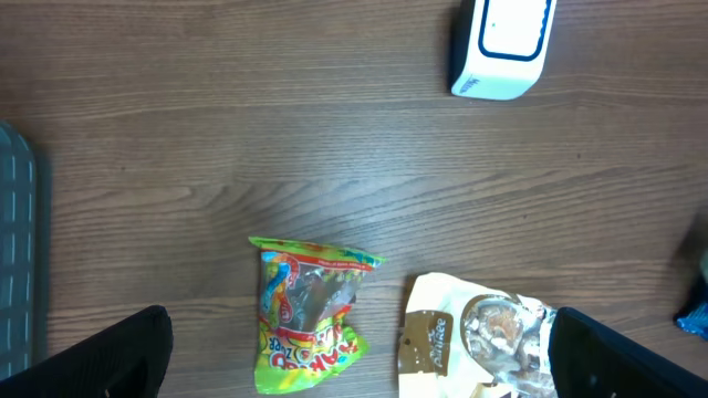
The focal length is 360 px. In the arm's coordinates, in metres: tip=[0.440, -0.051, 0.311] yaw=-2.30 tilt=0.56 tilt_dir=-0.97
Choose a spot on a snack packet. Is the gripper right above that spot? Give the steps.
Snack packet: at (313, 274)
Going straight down, the gripper lands at: (314, 253)
Gap right in the image ≈ 0.000 m
Gap up in the image ≈ -0.021 m
Image right, in the arm's axes = (cos(yaw), sin(yaw)) = (cos(-2.30), sin(-2.30)) = (-0.666, -0.746)
Image up, in the arm's axes = (-sin(yaw), cos(yaw)) = (0.746, -0.666)
Move = gap right * image right + gap up * image up = 0.000 * (-0.666, -0.746) + (-0.021) * (0.746, -0.666) = (-0.016, 0.014) m
New position = tip + move = (0.440, -0.051) + (-0.016, 0.014) = (0.424, -0.037) m
Length of the move = sqrt((-0.016)^2 + 0.014^2) = 0.021 m
Lined up (within 0.02 m)? 0.021 >= 0.02, so no
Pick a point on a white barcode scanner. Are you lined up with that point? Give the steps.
White barcode scanner: at (502, 27)
Going straight down, the gripper lands at: (314, 253)
Gap right in the image ≈ 0.191 m
Gap up in the image ≈ 0.240 m
Image right, in the arm's axes = (cos(yaw), sin(yaw)) = (cos(-2.30), sin(-2.30)) = (-0.666, -0.746)
Image up, in the arm's axes = (-sin(yaw), cos(yaw)) = (0.746, -0.666)
Move = gap right * image right + gap up * image up = 0.191 * (-0.666, -0.746) + 0.240 * (0.746, -0.666) = (0.052, -0.302) m
New position = tip + move = (0.440, -0.051) + (0.052, -0.302) = (0.492, -0.353) m
Length of the move = sqrt(0.052^2 + (-0.302)^2) = 0.306 m
Lined up (within 0.02 m)? 0.306 >= 0.02, so no
